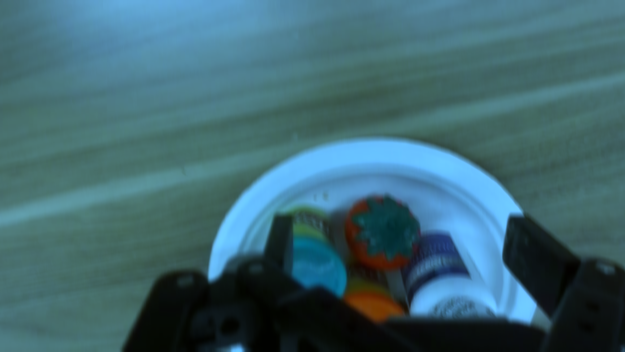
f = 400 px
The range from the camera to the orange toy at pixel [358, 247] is 23.3 cm.
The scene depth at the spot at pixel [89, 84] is 24.1 cm.
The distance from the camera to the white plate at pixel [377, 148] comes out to 22.8 cm.
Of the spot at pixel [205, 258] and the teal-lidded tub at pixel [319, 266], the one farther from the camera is the spot at pixel [205, 258].
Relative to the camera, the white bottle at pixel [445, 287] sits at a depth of 20.5 cm.
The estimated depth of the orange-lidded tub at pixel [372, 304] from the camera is 22.6 cm.
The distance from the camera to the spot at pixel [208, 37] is 22.7 cm.
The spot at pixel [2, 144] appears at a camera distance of 25.9 cm.
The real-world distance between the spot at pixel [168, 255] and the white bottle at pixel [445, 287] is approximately 18.8 cm.
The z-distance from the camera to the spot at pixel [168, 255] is 28.5 cm.
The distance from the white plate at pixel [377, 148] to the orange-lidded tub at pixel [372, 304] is 8.9 cm.
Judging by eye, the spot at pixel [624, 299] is 9.9 cm from the camera.
